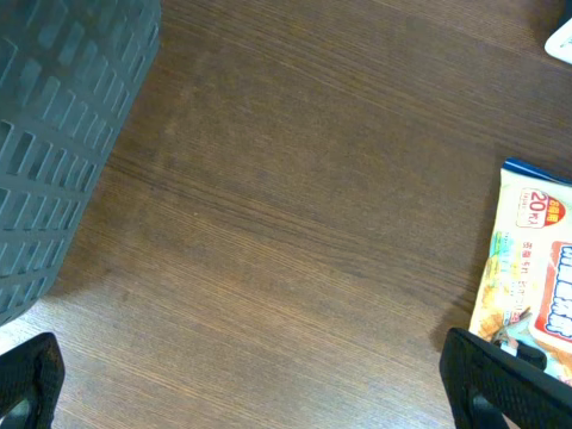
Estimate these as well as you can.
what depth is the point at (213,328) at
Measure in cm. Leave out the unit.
37.7
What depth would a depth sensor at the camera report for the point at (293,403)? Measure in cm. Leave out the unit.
37.7
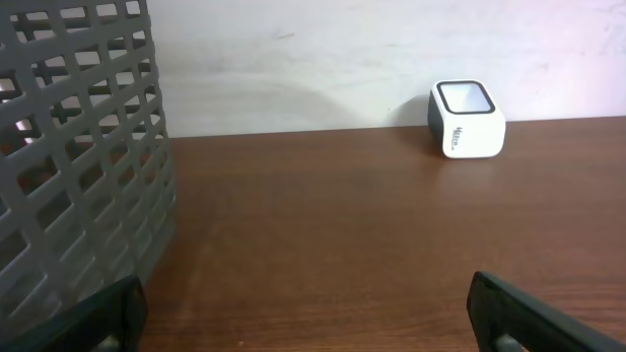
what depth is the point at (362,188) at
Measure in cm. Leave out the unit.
45.2
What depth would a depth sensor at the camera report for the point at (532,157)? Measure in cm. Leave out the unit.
50.2
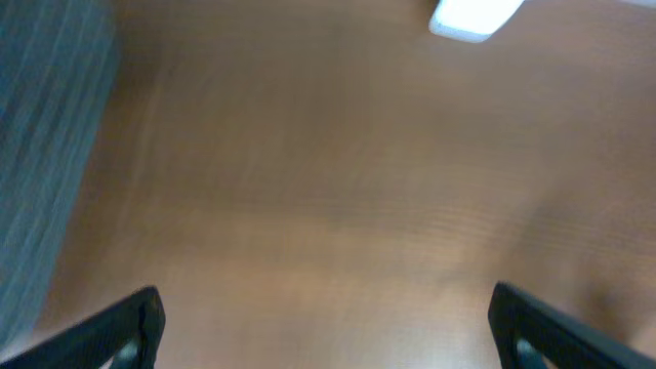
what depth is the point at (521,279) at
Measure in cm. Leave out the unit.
37.4
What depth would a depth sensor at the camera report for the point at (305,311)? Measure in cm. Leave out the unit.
33.2
